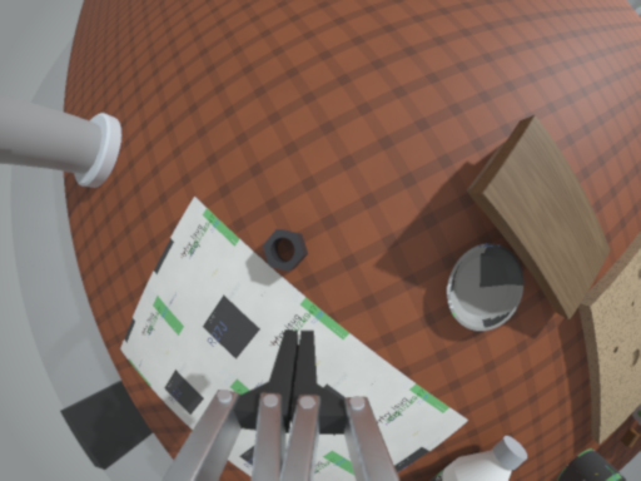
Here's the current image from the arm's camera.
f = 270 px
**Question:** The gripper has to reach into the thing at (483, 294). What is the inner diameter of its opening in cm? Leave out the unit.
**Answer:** 5.6

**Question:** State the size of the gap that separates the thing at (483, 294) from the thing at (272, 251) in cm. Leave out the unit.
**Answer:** 9.7

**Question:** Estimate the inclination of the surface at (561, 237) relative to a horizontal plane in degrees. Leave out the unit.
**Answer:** 12

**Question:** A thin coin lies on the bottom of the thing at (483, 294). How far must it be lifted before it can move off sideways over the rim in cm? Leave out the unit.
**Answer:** 0.8

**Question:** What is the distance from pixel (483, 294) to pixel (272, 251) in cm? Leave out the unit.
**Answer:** 15.2

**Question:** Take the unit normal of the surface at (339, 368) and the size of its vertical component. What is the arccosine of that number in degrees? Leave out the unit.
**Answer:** 0

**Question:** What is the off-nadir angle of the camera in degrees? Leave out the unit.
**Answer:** 11

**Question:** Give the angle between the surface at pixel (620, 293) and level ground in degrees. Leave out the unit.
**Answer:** 0

